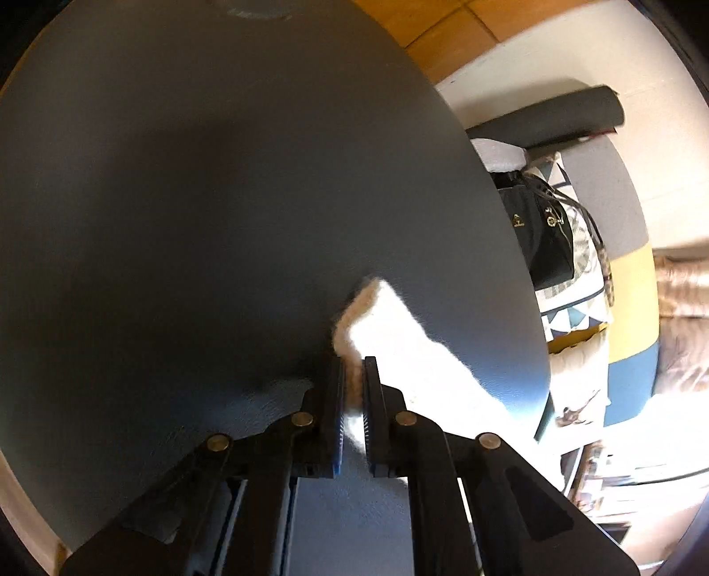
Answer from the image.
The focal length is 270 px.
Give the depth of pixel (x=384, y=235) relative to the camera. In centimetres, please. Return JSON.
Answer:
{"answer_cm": 17.5}
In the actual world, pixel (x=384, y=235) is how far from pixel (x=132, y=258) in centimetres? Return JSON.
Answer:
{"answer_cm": 14.6}
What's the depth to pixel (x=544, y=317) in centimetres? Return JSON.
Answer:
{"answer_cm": 64.9}
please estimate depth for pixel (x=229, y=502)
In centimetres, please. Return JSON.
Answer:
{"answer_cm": 5.3}
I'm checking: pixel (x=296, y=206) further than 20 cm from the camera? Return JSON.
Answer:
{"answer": false}
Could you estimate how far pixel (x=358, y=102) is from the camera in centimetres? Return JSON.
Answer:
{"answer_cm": 19.7}
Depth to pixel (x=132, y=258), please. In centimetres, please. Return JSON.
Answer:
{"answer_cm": 8.7}
